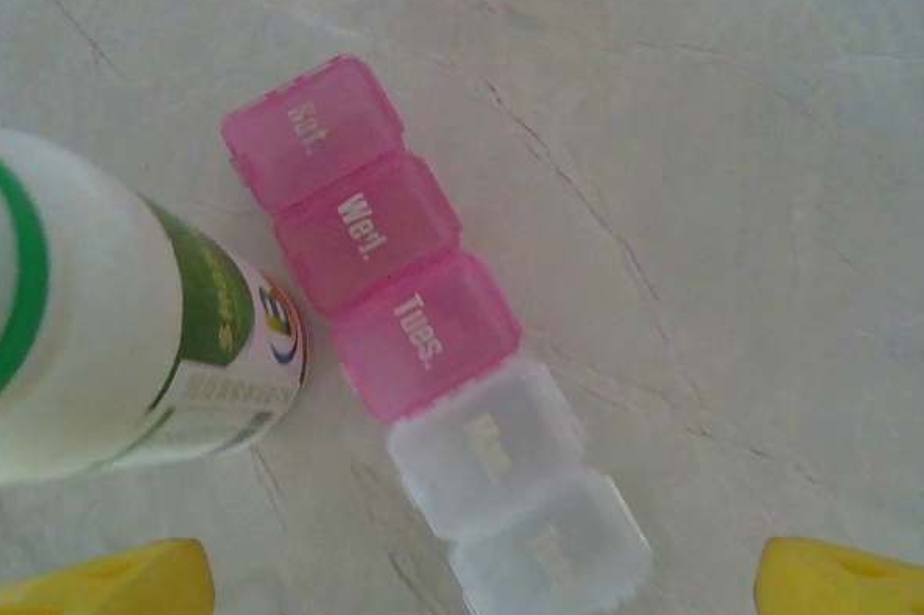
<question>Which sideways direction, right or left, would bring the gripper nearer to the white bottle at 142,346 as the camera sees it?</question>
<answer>left</answer>
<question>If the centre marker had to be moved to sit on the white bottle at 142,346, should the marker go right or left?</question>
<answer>left</answer>
